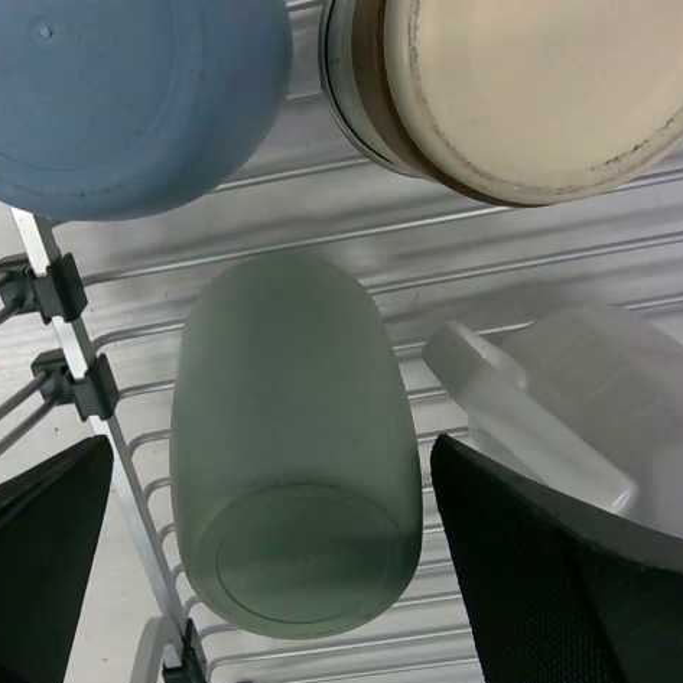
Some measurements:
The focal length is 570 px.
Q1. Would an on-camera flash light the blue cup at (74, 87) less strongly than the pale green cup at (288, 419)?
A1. No.

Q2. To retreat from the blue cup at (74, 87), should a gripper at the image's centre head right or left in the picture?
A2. Right.

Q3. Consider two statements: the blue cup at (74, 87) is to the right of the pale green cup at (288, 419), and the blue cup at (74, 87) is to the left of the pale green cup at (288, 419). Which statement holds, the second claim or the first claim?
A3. The second claim.

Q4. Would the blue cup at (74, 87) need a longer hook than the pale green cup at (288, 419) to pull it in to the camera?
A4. No.

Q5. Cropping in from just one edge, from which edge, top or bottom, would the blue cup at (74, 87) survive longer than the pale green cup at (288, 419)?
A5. Bottom.

